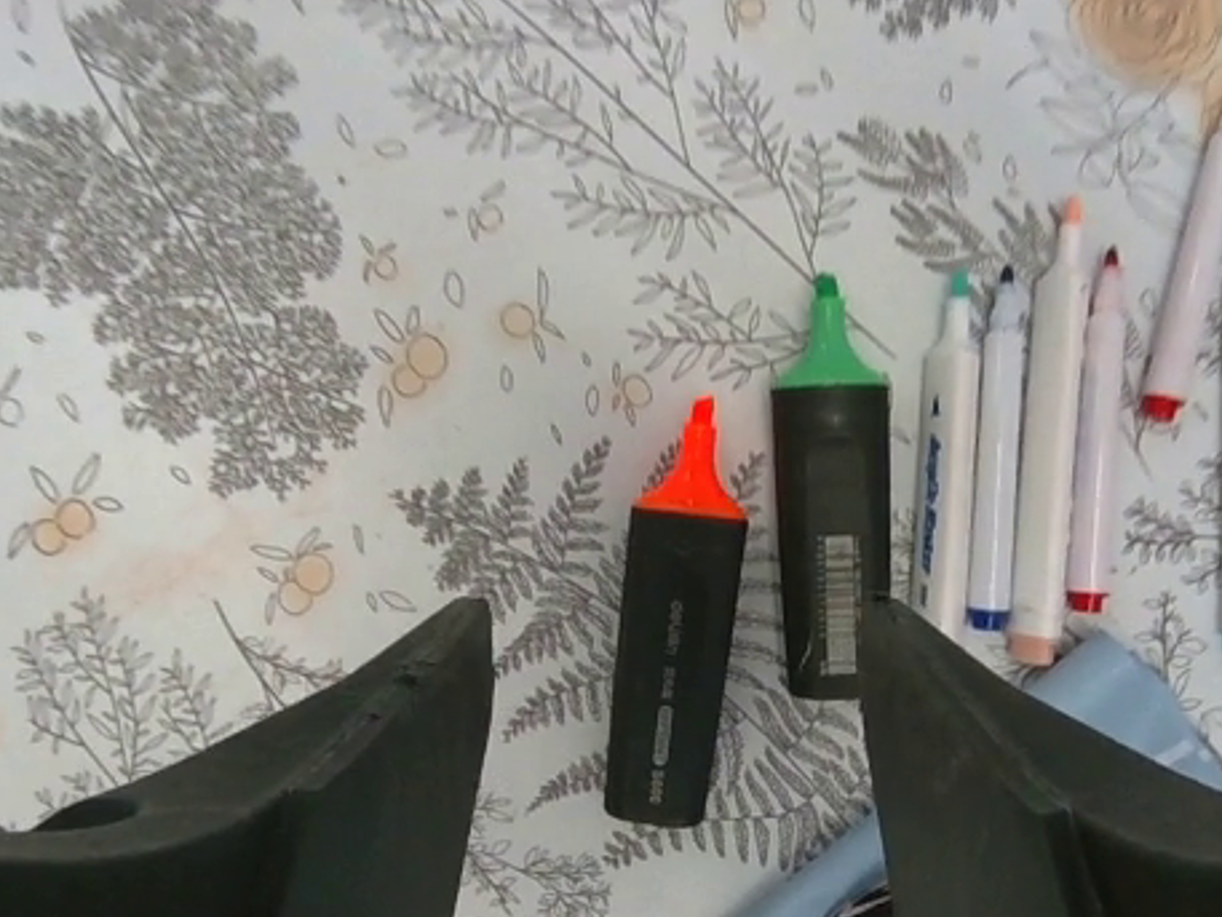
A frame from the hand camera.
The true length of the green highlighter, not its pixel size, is ten centimetres.
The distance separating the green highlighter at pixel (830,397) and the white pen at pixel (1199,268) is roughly ten centimetres.
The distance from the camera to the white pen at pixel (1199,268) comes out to twenty-five centimetres.
